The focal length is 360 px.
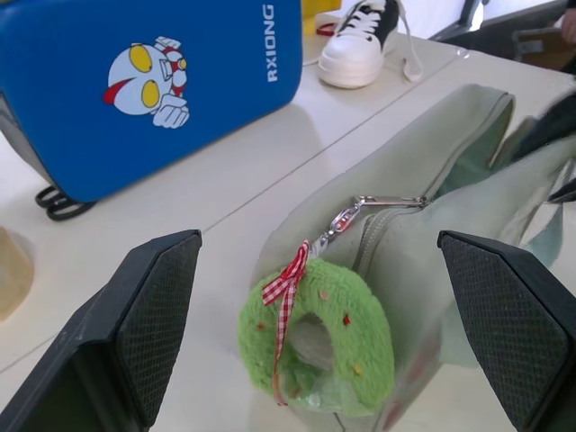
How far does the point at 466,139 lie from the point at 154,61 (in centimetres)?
28.6

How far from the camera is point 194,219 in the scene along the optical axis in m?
0.362

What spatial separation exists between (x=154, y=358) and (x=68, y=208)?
0.372 meters

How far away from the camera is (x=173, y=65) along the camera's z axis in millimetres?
353

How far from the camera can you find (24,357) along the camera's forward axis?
0.265m

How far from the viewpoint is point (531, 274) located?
2.82 inches

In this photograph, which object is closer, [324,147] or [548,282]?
[548,282]

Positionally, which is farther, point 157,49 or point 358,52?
point 358,52

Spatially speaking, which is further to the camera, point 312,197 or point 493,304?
point 312,197

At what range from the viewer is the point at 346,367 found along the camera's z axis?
0.129 metres

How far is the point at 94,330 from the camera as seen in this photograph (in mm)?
58

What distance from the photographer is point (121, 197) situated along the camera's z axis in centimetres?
38.6

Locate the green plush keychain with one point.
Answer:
(315,337)

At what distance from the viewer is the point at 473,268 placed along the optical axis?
86mm

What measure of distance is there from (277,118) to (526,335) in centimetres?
46.3

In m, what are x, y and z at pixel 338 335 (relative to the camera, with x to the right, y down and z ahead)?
(0.018, 0.043, 0.129)

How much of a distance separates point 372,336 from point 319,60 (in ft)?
1.745

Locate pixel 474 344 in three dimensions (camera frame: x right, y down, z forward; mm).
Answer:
(44, 30, 84)
